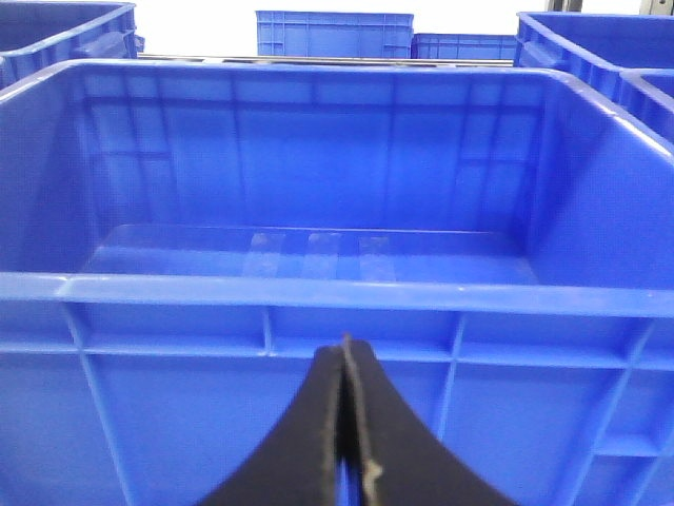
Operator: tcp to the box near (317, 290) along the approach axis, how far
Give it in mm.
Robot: Approx. 62 mm.
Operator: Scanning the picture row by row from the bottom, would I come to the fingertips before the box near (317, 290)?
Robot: Yes.
